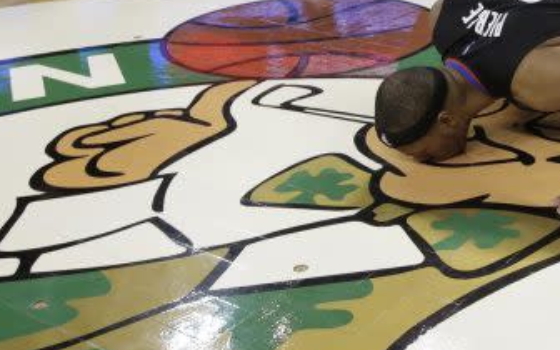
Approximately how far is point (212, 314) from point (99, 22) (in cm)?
172

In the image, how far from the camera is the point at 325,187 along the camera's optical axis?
69.6 inches

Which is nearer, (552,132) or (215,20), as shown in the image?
(552,132)

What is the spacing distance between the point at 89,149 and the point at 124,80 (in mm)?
446

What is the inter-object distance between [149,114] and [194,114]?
11 cm

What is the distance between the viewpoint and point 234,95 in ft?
7.43

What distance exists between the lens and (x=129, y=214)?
1.73 meters

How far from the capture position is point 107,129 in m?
2.12

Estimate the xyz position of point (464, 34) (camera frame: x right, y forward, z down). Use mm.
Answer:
(354, 1771, -271)

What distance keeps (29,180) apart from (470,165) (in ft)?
2.85

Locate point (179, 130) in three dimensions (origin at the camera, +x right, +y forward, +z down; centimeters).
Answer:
(-22, 208, -10)

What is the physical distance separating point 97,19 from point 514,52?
1658 mm

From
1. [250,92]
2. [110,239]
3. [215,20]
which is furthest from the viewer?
[215,20]

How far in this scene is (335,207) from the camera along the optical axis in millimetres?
1691

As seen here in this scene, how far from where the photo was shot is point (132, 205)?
69.4 inches

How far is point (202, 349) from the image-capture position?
133 centimetres

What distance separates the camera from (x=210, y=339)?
135cm

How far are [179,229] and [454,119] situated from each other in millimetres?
541

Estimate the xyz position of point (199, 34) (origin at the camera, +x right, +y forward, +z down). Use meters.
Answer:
(-0.23, 2.75, -0.41)

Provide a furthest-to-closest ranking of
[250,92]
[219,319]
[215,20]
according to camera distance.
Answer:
1. [215,20]
2. [250,92]
3. [219,319]

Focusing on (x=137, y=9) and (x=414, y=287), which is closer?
(x=414, y=287)

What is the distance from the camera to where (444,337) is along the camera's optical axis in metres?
1.29

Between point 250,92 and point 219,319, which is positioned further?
point 250,92
